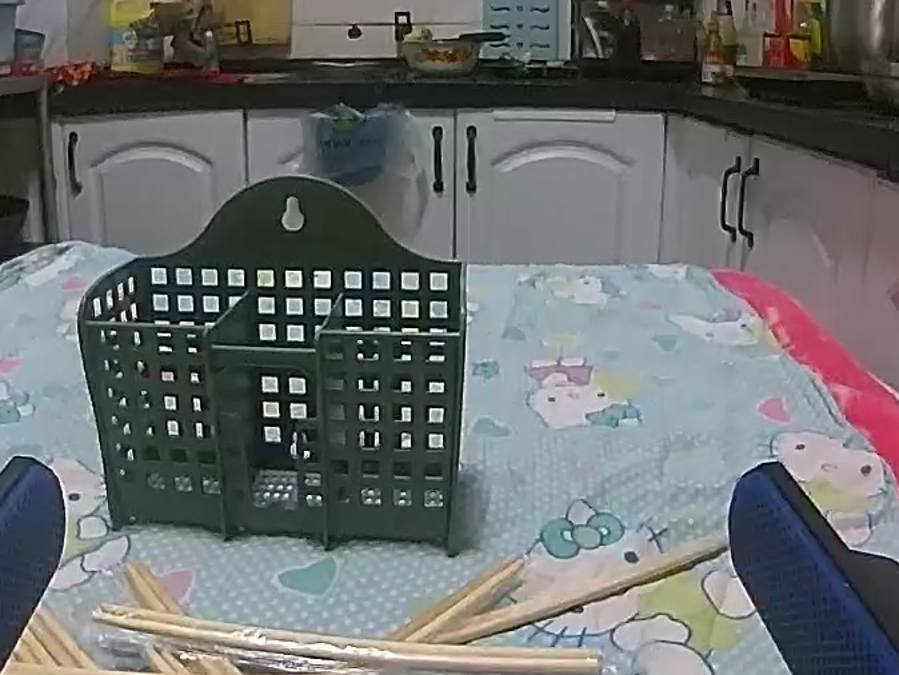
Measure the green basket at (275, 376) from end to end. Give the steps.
True size: about 17.7 cm
Edge pixels: (263, 532), (279, 178)
Apparent size = sqrt((279 - 263)^2 + (532 - 178)^2) = 354 px
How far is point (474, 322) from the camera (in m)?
0.677
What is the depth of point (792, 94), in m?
1.063
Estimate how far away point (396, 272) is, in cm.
41.3
